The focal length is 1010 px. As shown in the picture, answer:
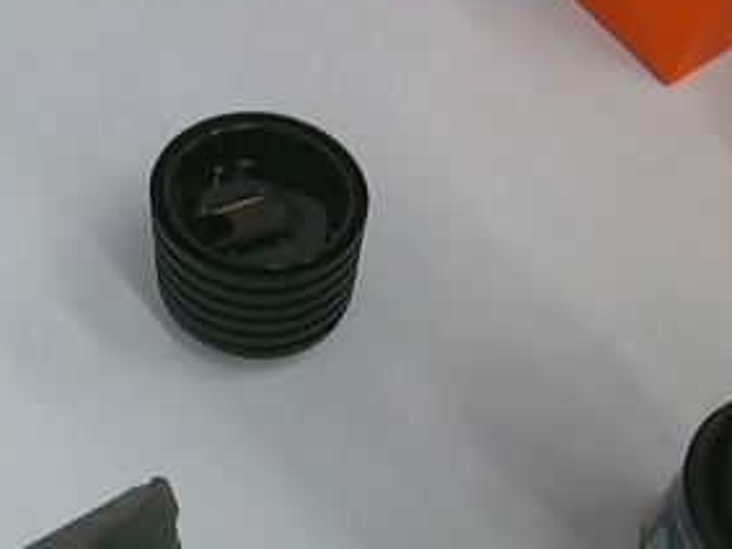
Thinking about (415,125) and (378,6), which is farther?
(378,6)

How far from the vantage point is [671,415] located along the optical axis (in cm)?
48.7

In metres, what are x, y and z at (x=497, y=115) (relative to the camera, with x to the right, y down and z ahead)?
(0.076, -0.089, 0.579)

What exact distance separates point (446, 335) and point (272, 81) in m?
0.18

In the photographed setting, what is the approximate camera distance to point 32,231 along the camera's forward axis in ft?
1.65

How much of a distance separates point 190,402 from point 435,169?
18.6cm

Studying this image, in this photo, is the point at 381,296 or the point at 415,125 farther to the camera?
the point at 415,125

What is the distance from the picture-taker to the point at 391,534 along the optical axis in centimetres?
43.8

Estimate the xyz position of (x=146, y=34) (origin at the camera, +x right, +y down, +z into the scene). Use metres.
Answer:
(-0.116, -0.127, 0.577)

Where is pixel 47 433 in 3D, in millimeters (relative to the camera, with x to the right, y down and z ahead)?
(-136, 69, 447)

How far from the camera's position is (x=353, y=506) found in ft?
1.45

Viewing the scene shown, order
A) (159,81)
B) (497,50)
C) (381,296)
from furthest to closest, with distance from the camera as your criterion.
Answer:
(497,50) → (159,81) → (381,296)

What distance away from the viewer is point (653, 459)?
0.47 m

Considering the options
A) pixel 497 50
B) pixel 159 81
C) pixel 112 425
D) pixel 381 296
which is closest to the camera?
pixel 112 425

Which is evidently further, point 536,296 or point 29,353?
point 536,296

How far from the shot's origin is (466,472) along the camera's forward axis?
45.8 cm

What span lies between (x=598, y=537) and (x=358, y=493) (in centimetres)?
11.3

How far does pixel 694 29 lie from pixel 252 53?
9.76 inches

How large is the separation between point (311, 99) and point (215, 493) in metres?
0.23

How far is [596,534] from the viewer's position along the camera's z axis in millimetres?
448

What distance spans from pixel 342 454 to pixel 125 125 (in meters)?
0.21

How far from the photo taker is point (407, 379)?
1.577ft

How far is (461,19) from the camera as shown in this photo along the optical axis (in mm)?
616
